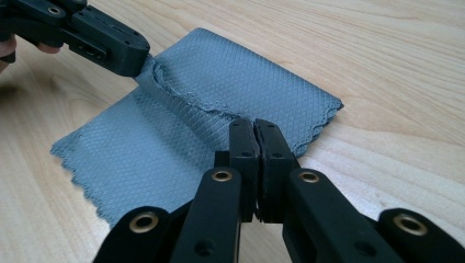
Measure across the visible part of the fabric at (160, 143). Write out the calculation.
Actual size ≈ 14.0 cm
Edges: (84, 189), (286, 70)
Size in pixels = √((286 - 84)² + (189 - 70)²) = 234 px
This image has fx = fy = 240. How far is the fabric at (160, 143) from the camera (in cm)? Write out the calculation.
Distance from the camera = focal length · actual size / size in pixels = 240 · 14.0 / 234 = 14.4 cm
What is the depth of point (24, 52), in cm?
23.3
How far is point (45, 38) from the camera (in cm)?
12.3
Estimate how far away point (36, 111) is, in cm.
18.4
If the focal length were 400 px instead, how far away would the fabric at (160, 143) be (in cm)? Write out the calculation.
Distance from the camera = focal length · actual size / size in pixels = 400 · 14.0 / 234 = 23.9 cm
